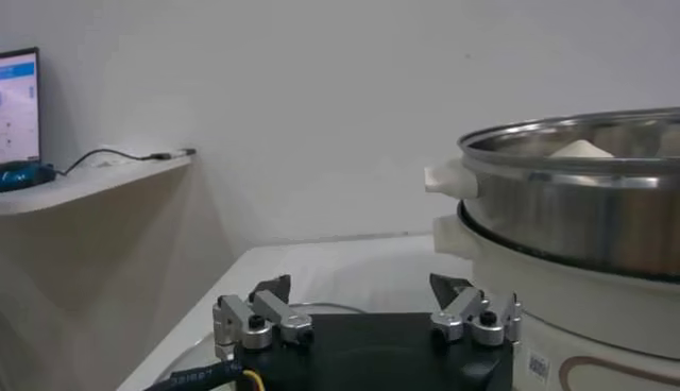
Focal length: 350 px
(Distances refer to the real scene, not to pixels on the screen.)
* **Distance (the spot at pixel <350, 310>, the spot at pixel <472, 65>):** 46 cm
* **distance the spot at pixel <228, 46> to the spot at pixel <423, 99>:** 38 cm
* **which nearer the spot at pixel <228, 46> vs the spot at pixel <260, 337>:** the spot at pixel <260, 337>
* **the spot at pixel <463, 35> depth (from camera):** 59 cm
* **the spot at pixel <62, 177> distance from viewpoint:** 58 cm
